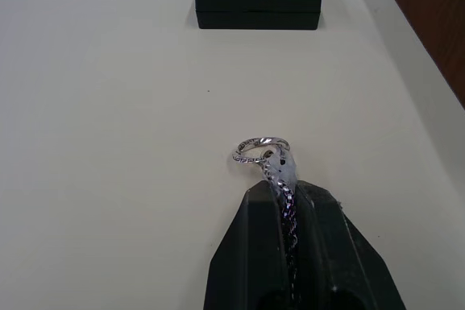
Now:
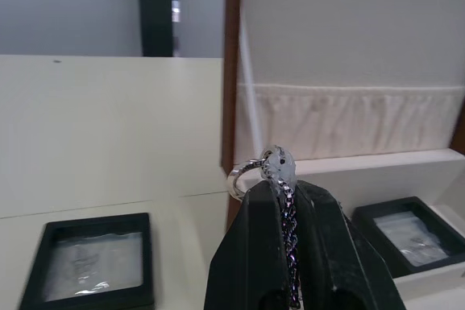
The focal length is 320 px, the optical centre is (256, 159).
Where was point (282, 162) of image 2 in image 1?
moved
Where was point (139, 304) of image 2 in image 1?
[304, 10]
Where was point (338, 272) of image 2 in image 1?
on the gripper
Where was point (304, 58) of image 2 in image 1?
out of view
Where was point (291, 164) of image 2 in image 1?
moved
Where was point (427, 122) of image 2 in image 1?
out of view
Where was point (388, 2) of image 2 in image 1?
out of view
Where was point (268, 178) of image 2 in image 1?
on the gripper
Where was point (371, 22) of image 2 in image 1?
out of view
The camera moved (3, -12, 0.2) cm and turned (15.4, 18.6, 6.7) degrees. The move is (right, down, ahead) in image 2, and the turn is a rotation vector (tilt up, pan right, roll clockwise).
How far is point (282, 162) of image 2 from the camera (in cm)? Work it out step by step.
Match in image 1: it moved, so can't triangulate
Depth ≈ 9.5 cm
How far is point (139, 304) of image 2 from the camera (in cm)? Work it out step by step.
Match in image 1: (304, 10)
Lens distortion: small
Corrected for the turn = (304, 10) rotated by (-15.4, -18.6, -6.7) degrees = (187, 106)
Disparity in y = 106 - 304 = -198 px
Pixels from centre = 106 - 159 = -53 px
Depth = (focal length × move down - pixels from centre × move ahead) / disparity = (320 × (-12) - (-53) × 0.2) / (-198) = (-3840 - (-10.6)) / (-198) = -3829.4 / (-198) = 19.3 cm
